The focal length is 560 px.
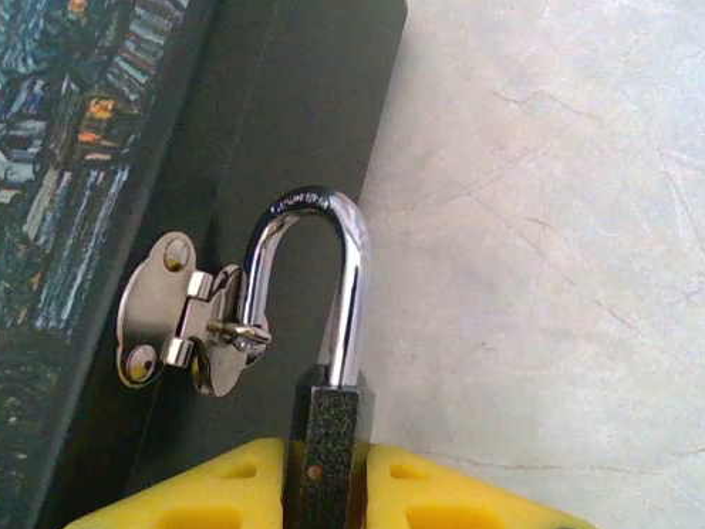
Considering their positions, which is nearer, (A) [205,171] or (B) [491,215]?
(A) [205,171]

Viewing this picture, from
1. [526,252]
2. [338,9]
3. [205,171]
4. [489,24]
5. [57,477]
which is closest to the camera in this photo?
[57,477]

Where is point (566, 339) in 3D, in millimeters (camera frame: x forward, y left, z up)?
(151, -56, -20)

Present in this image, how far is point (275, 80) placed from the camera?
11.3 centimetres

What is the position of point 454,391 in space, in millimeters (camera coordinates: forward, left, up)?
(154, -27, -35)

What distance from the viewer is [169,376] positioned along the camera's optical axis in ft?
0.32

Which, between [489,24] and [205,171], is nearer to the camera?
[205,171]

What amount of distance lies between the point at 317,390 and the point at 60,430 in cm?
3.7

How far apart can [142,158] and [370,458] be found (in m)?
0.06

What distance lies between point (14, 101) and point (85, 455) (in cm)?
7.2

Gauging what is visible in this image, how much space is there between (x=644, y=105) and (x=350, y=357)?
12.8 cm

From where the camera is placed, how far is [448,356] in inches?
6.16

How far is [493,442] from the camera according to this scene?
0.487 ft

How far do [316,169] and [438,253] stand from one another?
4.7cm

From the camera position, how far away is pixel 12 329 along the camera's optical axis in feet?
0.29

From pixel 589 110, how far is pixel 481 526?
0.439 feet

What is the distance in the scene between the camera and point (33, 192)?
97 mm

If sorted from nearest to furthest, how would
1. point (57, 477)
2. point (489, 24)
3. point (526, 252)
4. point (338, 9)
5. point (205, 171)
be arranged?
point (57, 477)
point (205, 171)
point (338, 9)
point (526, 252)
point (489, 24)

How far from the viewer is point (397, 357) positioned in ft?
0.52

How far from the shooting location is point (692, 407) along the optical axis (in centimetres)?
14.1

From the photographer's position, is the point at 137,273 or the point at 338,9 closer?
the point at 137,273

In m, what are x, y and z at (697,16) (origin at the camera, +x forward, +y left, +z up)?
(0.167, -0.100, 0.072)

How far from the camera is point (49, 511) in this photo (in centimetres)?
7.4
